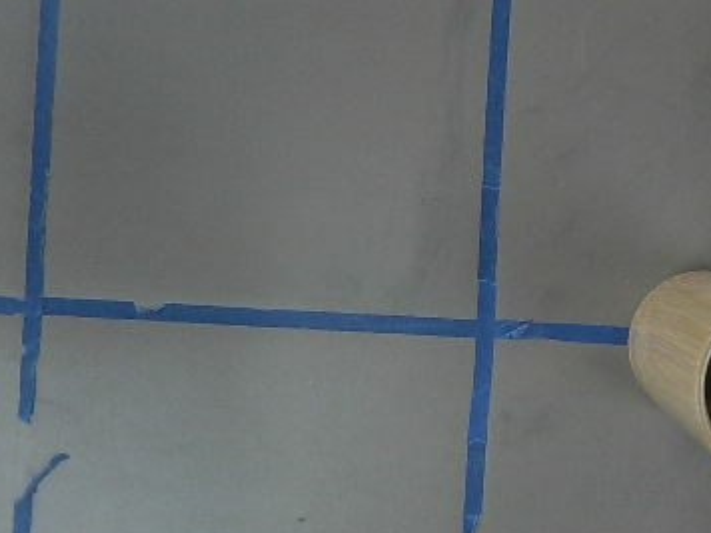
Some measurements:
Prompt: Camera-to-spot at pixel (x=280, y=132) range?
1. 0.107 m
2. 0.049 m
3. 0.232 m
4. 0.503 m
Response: 4.

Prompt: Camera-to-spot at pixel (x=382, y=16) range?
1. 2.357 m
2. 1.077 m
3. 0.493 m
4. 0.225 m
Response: 3.

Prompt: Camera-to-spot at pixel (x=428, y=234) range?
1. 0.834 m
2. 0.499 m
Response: 2.

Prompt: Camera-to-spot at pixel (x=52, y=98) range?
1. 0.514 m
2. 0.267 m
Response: 1.

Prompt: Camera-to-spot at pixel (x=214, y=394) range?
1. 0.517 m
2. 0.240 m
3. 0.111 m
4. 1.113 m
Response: 1.

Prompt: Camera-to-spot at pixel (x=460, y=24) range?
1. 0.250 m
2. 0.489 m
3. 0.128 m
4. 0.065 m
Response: 2.

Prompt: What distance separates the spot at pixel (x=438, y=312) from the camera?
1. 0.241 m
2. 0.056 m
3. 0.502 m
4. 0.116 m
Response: 3.

